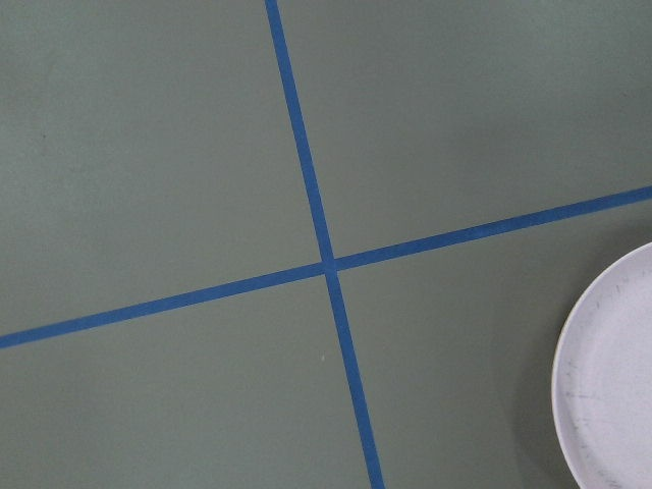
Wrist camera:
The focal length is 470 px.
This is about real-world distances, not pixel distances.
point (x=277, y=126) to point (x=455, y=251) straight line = 17.2 cm
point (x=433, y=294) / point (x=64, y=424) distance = 30.3 cm
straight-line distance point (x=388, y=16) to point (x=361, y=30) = 2.5 cm
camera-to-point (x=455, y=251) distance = 36.6 cm
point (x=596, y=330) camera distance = 34.7 cm
